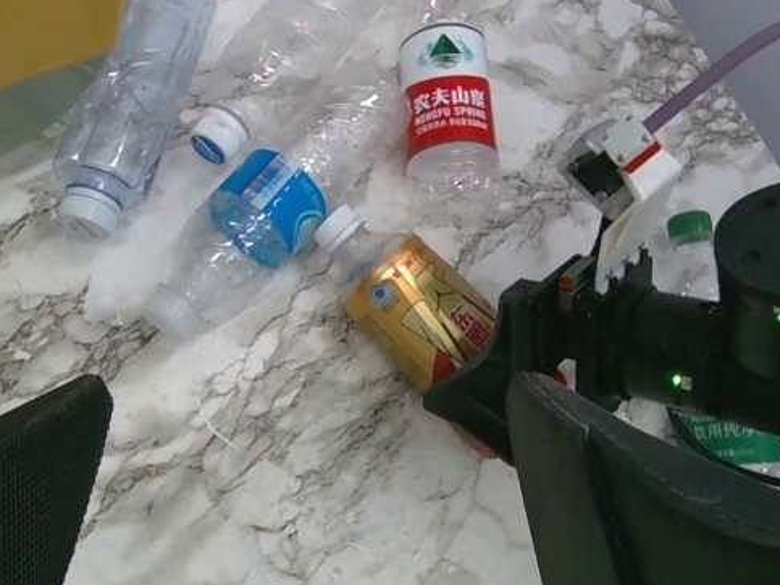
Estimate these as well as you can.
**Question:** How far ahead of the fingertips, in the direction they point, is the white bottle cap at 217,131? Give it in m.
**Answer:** 0.268 metres

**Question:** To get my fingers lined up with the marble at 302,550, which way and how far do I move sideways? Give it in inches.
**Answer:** 0.6 inches left

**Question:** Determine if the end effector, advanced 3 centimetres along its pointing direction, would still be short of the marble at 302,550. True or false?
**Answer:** True

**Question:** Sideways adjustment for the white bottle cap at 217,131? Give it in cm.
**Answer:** 6.5 centimetres left

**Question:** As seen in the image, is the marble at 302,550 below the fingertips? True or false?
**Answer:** True

